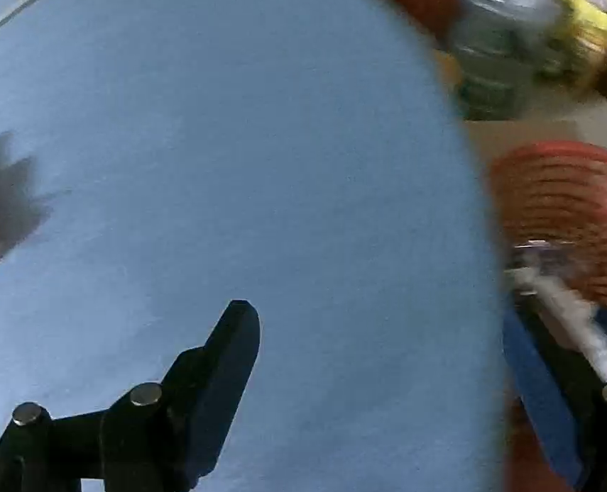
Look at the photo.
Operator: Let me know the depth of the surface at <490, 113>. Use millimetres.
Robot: 978 millimetres
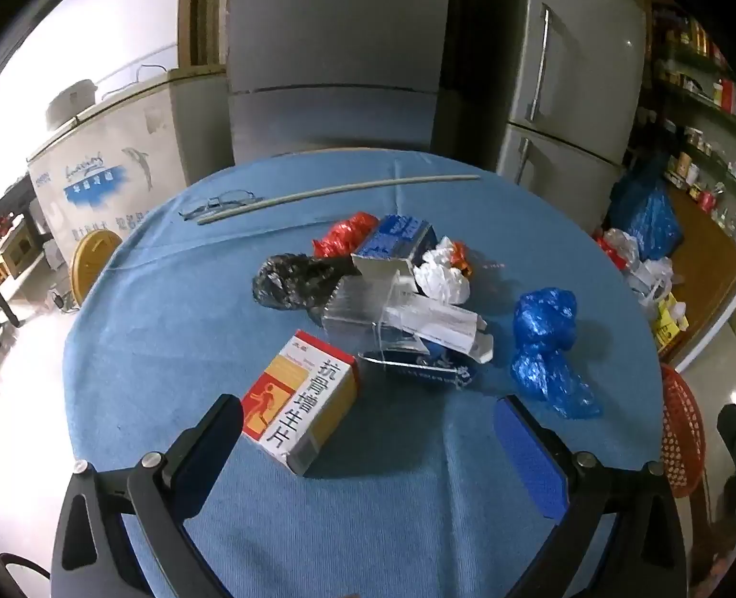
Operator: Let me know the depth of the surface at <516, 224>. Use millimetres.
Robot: 452 millimetres
